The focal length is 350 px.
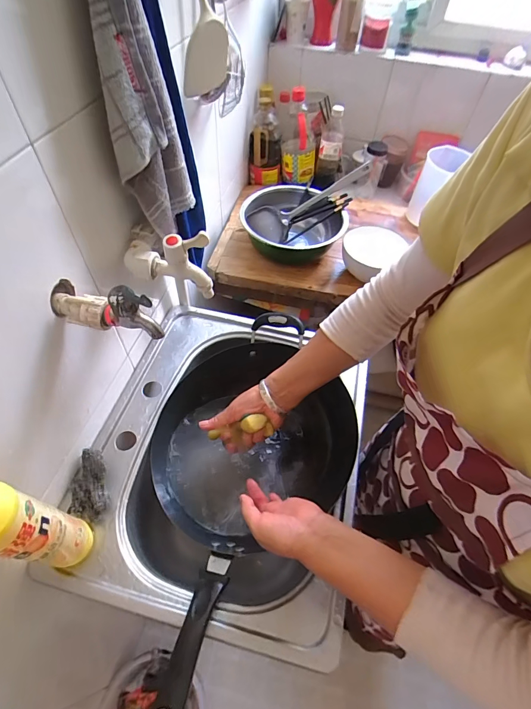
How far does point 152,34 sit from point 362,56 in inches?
34.03

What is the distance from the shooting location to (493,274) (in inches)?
9.42

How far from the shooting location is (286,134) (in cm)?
105.9

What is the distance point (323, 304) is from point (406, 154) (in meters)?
0.618

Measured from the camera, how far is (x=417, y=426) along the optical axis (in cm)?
32.5

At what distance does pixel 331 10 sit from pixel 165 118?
3.039ft

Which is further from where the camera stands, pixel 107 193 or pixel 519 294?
pixel 107 193

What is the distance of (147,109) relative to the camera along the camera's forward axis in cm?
39.4

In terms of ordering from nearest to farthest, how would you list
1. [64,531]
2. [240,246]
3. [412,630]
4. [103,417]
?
[412,630] < [64,531] < [103,417] < [240,246]

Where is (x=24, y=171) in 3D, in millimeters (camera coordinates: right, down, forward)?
(-224, -170, 329)

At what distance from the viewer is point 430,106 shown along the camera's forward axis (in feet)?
3.344

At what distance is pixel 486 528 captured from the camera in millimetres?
240

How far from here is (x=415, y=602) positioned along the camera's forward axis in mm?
316

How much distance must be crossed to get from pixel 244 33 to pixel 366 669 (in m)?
1.793

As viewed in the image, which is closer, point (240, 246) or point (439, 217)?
point (439, 217)

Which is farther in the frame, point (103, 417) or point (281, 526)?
point (103, 417)

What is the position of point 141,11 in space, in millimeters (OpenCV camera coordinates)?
(-127, -353, 365)

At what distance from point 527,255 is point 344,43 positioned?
1.111 meters

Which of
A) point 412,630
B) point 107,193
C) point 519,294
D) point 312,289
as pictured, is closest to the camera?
point 519,294

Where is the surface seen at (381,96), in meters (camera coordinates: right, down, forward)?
(0.335, -0.743, 1.021)

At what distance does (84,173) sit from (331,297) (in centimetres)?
55.7

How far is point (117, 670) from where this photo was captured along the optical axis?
889 millimetres

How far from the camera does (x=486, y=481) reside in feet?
0.766
